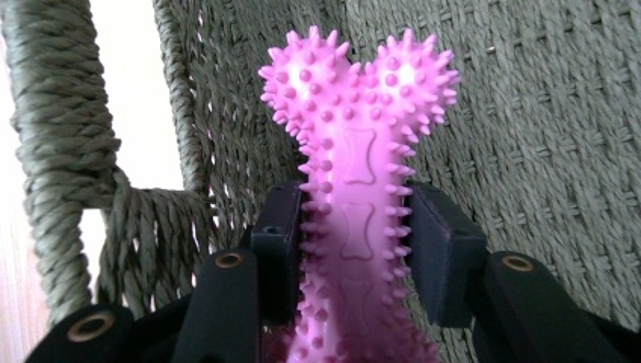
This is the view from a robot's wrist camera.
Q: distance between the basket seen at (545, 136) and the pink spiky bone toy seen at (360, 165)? 113 mm
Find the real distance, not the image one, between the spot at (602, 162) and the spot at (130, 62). 251 mm
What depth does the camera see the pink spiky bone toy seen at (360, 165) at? 77 mm
